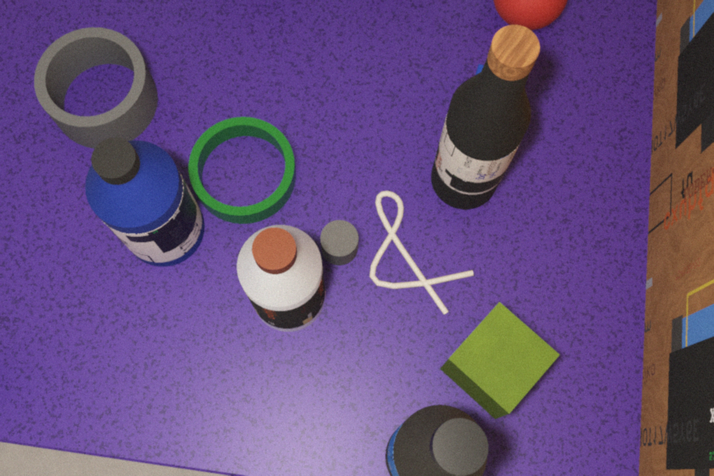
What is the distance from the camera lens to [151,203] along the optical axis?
22.89 inches

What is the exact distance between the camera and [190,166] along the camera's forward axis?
27.48 inches

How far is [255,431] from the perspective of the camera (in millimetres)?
659

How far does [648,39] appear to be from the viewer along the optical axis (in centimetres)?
76.6

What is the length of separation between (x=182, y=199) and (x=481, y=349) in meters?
0.26

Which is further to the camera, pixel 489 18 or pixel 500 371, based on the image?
pixel 489 18

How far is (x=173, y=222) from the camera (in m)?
0.62

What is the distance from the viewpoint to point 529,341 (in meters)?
0.62

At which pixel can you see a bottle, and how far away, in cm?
(438,448), 43.3 cm

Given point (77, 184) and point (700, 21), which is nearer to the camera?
point (700, 21)

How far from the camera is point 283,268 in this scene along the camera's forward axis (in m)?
0.55

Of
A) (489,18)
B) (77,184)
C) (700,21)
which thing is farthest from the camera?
(489,18)

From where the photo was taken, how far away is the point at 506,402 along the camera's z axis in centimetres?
60.8

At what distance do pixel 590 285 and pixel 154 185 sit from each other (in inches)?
14.75

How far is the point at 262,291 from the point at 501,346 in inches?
7.45

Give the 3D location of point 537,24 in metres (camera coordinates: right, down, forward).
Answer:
(0.164, -0.194, 0.732)

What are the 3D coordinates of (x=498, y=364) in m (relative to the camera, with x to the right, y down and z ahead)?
(0.108, 0.096, 0.616)

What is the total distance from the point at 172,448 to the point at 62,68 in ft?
1.14
